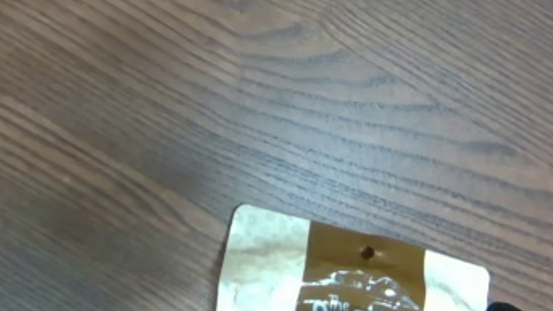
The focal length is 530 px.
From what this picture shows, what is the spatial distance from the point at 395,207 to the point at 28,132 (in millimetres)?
218

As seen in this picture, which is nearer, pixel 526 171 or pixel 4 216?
pixel 4 216

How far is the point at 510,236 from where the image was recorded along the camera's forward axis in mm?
336

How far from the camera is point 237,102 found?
30.4cm

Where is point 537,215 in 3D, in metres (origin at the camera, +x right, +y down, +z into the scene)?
(0.152, 0.035, 0.339)

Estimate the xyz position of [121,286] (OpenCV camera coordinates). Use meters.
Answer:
(-0.089, 0.075, 0.292)

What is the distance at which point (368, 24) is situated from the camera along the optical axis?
31.9 cm

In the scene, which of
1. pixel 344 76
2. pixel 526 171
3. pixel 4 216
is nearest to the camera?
pixel 4 216

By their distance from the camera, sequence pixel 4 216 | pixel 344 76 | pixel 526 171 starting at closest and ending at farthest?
pixel 4 216, pixel 344 76, pixel 526 171

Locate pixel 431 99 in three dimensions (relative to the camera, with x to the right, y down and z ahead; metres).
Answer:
(0.089, -0.033, 0.326)

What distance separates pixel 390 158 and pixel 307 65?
0.241 ft

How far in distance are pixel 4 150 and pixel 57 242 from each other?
6.1 centimetres

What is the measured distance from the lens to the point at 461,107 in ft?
1.082

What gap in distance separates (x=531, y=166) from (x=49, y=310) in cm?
29.5

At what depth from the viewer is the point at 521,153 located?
337 mm

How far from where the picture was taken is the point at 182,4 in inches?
11.73

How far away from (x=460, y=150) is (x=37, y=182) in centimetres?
24.8

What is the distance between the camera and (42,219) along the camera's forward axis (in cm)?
28.3

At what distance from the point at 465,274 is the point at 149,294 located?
18.4cm

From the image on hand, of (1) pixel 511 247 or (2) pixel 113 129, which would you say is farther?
(1) pixel 511 247

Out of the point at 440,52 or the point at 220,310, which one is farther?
the point at 440,52

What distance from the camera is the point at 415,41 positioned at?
32.4 cm

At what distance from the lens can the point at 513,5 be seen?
33.6 centimetres
